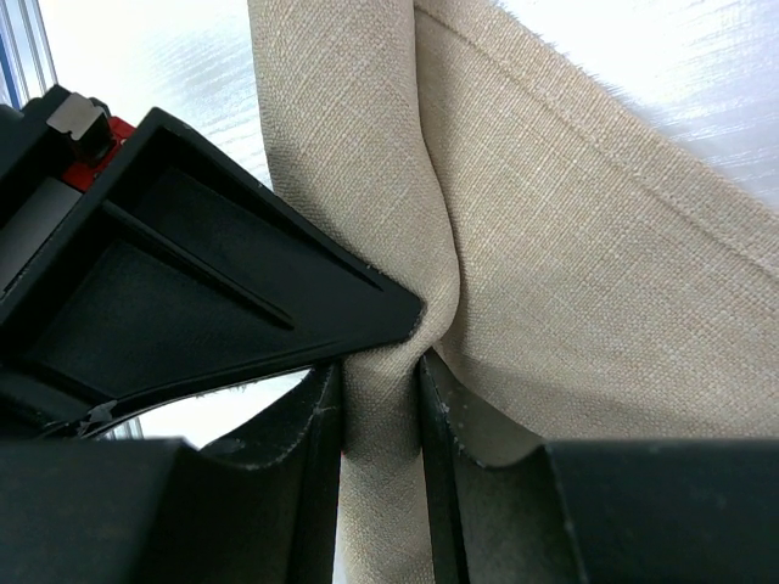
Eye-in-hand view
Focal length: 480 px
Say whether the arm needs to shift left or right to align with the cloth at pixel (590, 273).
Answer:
right
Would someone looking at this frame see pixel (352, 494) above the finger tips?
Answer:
no
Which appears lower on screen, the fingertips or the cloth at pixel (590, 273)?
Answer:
the fingertips
